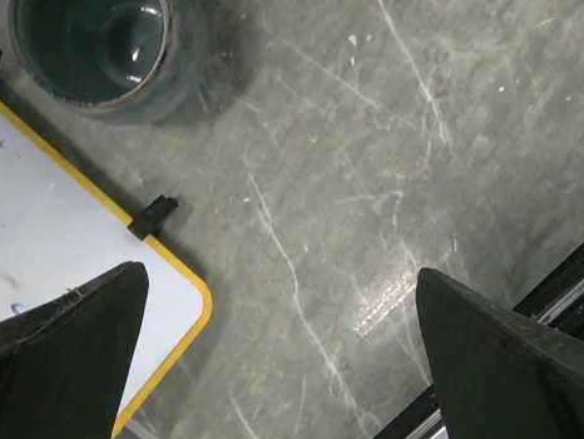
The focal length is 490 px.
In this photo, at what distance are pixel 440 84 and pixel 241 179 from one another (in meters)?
0.146

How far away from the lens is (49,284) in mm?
288

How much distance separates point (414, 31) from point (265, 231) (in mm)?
163

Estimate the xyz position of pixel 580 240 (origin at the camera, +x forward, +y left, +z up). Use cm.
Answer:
(34.0, -20.0, -1.4)

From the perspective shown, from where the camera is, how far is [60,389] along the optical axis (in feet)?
0.305

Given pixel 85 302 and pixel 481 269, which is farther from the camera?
pixel 481 269

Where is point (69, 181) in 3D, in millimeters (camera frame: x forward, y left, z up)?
(308, 141, 24)

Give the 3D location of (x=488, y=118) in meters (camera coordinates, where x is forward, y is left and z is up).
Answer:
(0.324, -0.129, 0.067)

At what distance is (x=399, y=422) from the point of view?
0.372 meters

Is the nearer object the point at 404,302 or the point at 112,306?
the point at 112,306

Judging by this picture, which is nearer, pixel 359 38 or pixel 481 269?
pixel 359 38

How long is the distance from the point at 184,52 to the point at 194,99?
7.6cm

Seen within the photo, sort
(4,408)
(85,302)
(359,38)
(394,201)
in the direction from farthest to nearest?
(394,201)
(359,38)
(85,302)
(4,408)

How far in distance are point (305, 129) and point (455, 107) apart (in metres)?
0.100

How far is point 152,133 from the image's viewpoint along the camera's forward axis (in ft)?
1.079

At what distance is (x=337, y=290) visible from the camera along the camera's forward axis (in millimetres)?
350

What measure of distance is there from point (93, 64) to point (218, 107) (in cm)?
8.2

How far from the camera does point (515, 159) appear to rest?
329 millimetres

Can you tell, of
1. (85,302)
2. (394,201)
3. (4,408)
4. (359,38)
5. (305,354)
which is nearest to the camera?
(4,408)

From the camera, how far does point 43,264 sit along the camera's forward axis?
0.289m

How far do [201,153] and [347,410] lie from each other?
0.218 meters

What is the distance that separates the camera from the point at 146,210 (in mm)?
309

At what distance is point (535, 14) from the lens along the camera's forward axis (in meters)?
0.311
